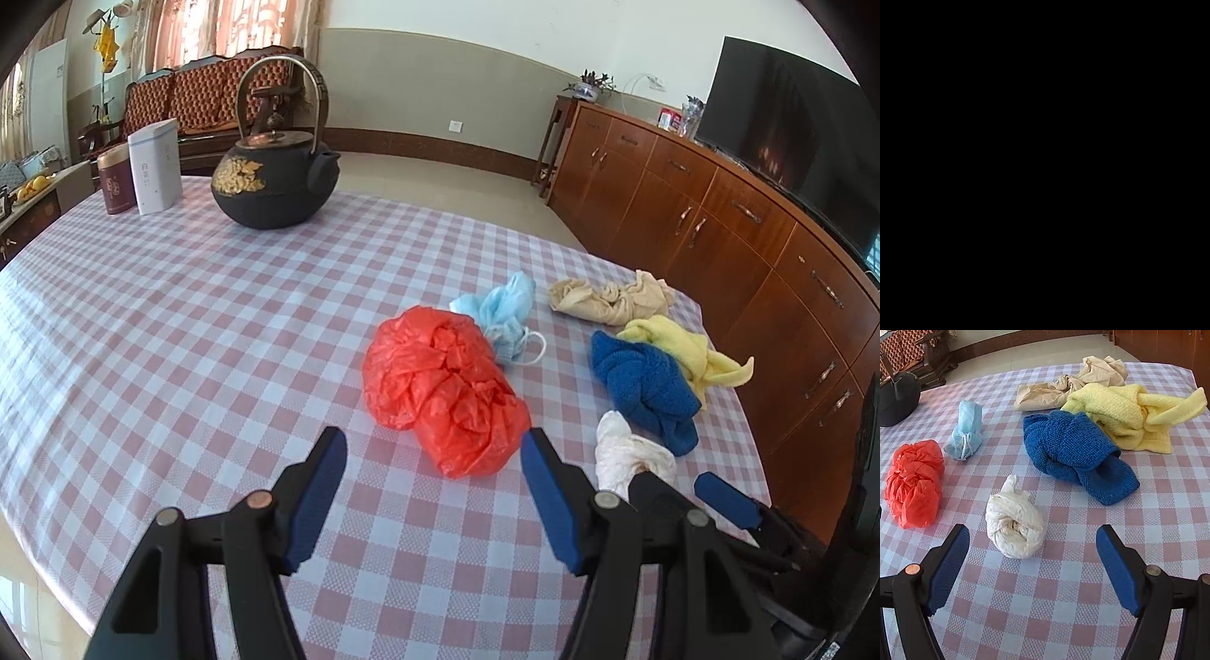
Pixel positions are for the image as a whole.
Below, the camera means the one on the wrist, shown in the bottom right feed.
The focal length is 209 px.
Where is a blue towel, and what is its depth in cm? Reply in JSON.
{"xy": [1074, 448], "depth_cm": 14.7}
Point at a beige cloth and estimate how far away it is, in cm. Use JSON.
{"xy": [1063, 387], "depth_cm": 23.8}
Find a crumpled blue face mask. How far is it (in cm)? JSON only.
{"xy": [966, 432], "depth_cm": 21.9}
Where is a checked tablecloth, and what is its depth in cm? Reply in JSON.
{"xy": [1183, 543], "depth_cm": 11.4}
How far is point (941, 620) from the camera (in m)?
0.116
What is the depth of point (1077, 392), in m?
0.189
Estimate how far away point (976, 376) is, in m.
1.736
